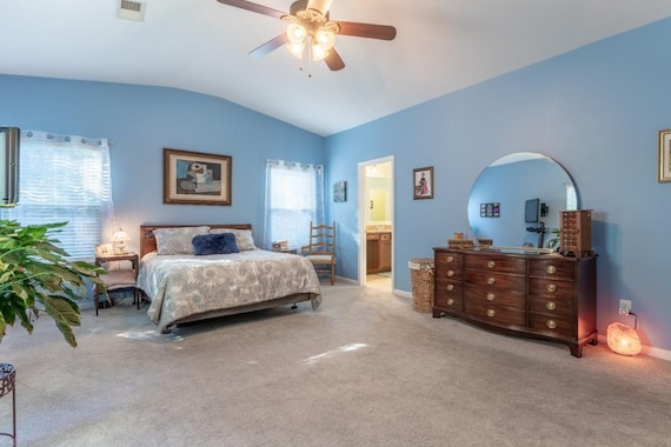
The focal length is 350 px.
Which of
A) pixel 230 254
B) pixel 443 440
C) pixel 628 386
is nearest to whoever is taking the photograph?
pixel 443 440

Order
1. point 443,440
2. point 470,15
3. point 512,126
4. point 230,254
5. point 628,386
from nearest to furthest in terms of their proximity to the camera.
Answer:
point 443,440
point 628,386
point 470,15
point 512,126
point 230,254

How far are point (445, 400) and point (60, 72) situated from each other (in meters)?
5.45

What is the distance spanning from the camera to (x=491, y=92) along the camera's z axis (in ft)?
12.9

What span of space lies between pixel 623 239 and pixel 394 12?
2.79 m

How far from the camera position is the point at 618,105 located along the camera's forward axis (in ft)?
9.73

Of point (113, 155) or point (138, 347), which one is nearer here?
point (138, 347)

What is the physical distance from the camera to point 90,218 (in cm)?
469

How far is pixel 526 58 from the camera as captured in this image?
11.3 feet

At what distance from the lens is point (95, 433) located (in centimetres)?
185

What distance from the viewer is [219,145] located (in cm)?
566

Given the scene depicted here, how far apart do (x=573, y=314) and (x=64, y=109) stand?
608cm

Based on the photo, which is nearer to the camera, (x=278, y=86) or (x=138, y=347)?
(x=138, y=347)

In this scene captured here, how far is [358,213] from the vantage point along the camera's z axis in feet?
19.3

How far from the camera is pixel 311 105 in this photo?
5375mm

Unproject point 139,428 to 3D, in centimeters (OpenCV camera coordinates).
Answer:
(-104, 110, 189)

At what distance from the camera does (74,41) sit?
371 centimetres

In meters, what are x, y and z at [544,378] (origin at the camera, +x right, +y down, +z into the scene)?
(1.47, 1.09, 2.39)

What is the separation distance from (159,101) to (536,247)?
525 cm

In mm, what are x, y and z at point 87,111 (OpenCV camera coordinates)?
(-3215, -1457, 4726)

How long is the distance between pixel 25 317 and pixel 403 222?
4.30m

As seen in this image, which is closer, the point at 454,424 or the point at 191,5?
the point at 454,424

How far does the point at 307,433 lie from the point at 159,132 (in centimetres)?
476
